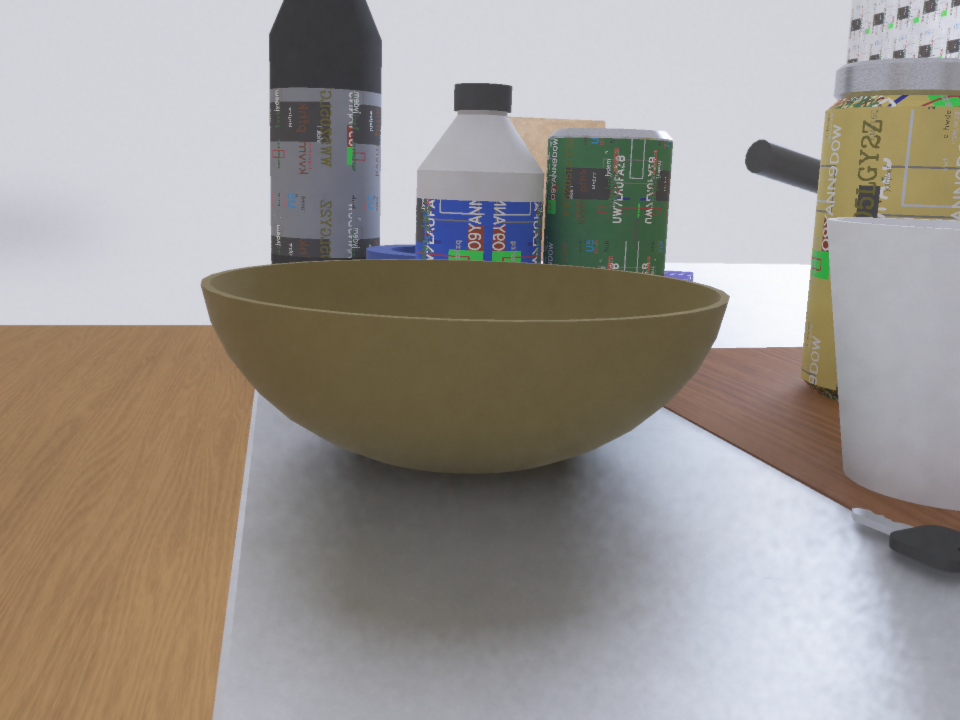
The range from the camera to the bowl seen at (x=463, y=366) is 26.7 centimetres.
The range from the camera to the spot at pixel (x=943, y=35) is 216.6 centimetres.
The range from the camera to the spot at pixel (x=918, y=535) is 26.8 centimetres.
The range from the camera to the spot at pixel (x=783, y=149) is 62.3 centimetres.
